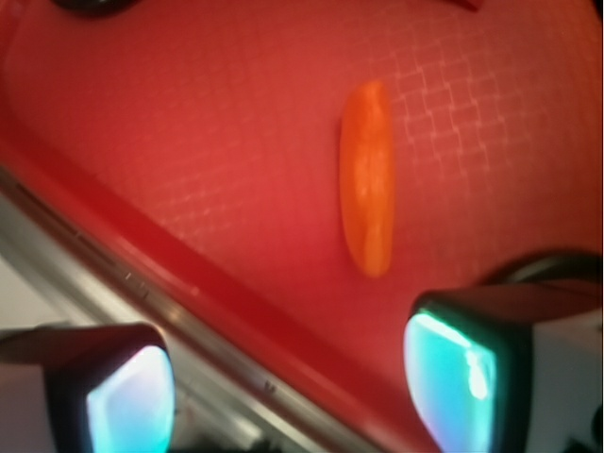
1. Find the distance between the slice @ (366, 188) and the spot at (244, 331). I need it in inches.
2.9 in
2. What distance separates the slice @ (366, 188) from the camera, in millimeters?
99 mm
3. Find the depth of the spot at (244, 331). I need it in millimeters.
127 mm
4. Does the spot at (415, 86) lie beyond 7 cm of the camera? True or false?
true
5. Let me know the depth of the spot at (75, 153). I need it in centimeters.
14.4 cm
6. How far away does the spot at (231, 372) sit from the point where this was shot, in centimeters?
12.8 cm
